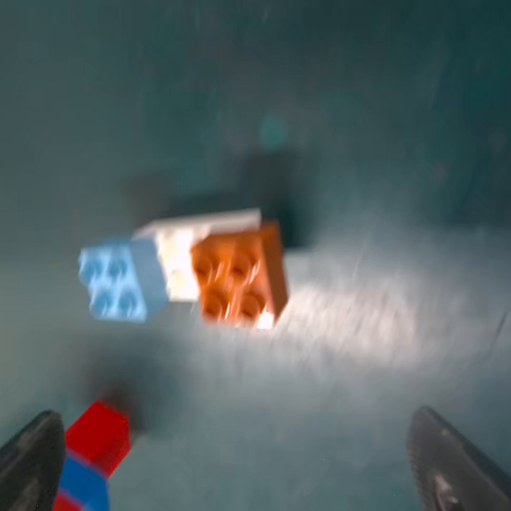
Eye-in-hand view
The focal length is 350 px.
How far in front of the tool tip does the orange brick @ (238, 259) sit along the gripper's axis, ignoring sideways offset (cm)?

5.2

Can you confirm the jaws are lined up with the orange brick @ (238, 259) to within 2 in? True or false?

true

